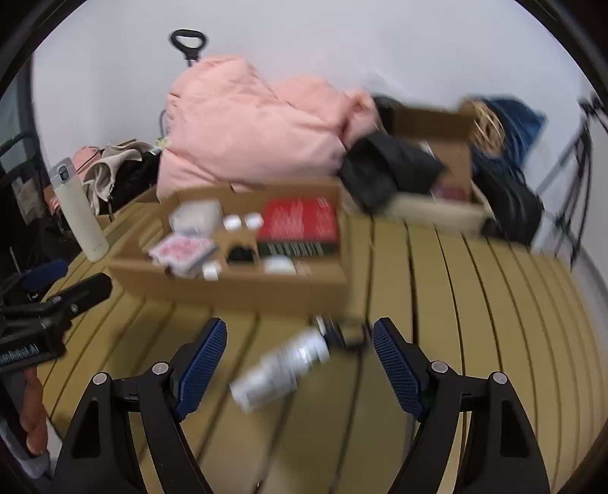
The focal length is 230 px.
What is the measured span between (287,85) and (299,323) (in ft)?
2.415

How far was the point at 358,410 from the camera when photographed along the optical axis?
17.1cm

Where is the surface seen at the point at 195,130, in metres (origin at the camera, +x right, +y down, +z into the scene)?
(-0.201, -0.244, 0.366)

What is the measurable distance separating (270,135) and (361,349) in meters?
0.347

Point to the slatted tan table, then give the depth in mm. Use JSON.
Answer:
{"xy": [437, 304], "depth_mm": 248}

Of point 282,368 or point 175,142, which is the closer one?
point 282,368

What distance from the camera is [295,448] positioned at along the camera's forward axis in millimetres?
148

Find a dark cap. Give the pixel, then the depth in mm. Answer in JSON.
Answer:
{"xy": [241, 255], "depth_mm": 293}

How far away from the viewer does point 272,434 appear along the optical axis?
15.9cm

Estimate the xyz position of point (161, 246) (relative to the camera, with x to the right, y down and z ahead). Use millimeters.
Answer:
(-228, -19, 335)

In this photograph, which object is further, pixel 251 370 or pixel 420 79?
pixel 420 79

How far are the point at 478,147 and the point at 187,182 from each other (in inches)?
33.70

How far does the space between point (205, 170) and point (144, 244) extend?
0.613ft

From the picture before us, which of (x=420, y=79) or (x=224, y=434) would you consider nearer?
(x=224, y=434)

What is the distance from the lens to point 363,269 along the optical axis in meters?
0.303

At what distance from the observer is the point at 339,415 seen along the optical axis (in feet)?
0.554

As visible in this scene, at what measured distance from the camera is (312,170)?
0.394m

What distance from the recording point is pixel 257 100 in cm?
39.5

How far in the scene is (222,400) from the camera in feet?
0.600
